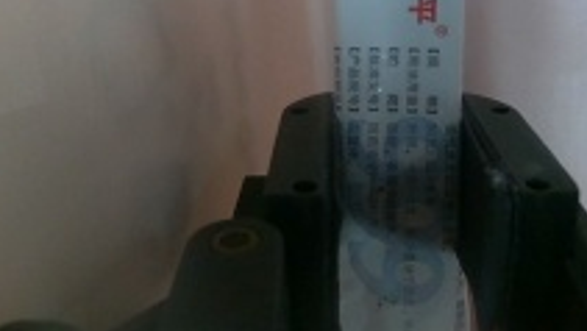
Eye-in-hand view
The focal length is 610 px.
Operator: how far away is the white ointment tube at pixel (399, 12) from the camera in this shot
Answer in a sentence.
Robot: It's 8.8 cm away.
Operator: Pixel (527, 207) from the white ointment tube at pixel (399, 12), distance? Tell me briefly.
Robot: Close to 3.4 cm.
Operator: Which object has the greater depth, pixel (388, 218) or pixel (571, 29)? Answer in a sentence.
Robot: Pixel (571, 29) is deeper.
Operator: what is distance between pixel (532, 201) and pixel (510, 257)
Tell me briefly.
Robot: Straight line: 0.8 cm.
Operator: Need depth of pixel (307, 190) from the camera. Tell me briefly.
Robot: Around 8.1 cm.
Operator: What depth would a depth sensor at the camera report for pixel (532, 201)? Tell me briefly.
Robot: Looks like 7.3 cm.
